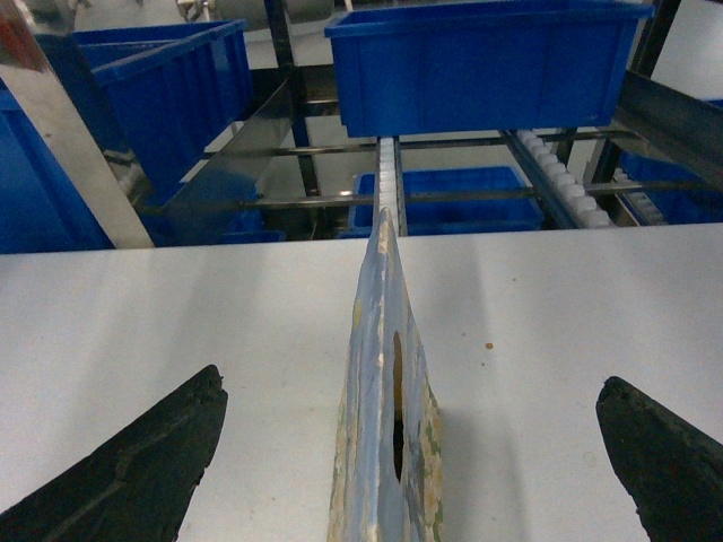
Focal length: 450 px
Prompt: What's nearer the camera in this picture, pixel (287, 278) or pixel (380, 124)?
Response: Pixel (287, 278), it seems.

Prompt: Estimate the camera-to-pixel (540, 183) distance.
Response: I'd say 61.9cm.

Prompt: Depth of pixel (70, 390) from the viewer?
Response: Somewhere near 30.0cm.

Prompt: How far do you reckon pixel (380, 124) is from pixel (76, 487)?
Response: About 72.6cm apart.

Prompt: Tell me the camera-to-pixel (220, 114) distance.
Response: It's 79.9cm away.

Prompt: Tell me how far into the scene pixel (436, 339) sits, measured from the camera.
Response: About 30.0cm.

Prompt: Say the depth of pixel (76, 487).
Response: Depth: 6.4cm.

